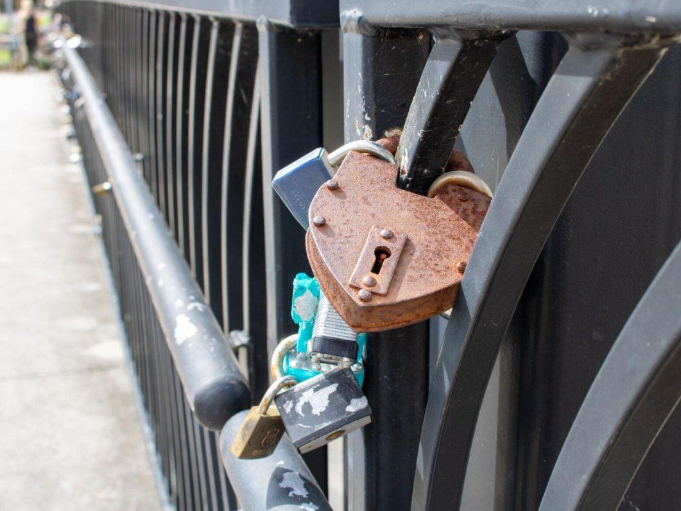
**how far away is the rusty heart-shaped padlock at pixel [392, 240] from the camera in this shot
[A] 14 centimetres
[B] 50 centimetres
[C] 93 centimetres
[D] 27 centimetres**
[B]

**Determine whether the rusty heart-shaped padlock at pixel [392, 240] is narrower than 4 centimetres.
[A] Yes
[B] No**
[B]

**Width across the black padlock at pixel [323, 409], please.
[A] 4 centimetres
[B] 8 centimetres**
[A]

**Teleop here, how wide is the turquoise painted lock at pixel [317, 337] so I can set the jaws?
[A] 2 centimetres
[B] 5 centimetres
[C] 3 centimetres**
[B]

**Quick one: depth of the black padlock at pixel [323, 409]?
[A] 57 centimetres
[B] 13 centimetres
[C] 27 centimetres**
[A]

